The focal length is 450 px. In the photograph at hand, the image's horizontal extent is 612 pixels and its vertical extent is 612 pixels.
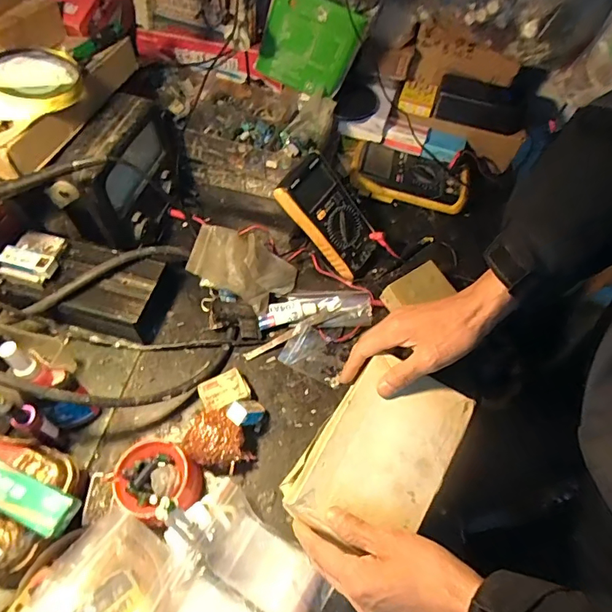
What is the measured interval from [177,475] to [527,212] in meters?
0.43

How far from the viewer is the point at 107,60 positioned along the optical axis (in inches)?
21.94

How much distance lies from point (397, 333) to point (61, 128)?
1.462ft

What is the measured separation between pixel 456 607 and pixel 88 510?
379 millimetres

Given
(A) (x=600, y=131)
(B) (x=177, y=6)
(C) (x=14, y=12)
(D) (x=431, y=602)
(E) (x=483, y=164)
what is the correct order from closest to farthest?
(D) (x=431, y=602) → (A) (x=600, y=131) → (C) (x=14, y=12) → (B) (x=177, y=6) → (E) (x=483, y=164)

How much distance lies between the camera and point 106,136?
0.55 metres

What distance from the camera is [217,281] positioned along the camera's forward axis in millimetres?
567

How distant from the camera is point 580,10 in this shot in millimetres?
518

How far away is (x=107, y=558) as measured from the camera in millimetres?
438

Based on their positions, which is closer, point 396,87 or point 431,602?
point 431,602

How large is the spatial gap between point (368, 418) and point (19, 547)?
356 millimetres

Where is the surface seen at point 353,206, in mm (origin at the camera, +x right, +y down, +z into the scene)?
(67, -141, 644)

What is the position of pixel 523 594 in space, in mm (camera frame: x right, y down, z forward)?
(154, 204, 321)

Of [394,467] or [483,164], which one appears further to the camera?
[483,164]

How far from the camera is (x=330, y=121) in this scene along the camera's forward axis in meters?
0.69

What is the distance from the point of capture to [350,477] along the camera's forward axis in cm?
43.7

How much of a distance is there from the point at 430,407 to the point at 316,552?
0.578 feet

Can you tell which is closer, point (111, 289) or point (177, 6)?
point (111, 289)

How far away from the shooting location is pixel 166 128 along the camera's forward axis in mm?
657

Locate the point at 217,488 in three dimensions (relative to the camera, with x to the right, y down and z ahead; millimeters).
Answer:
(-100, 207, 516)

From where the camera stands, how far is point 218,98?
2.343ft

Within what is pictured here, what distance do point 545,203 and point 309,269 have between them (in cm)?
34.4

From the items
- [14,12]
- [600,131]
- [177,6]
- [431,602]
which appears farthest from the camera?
[177,6]
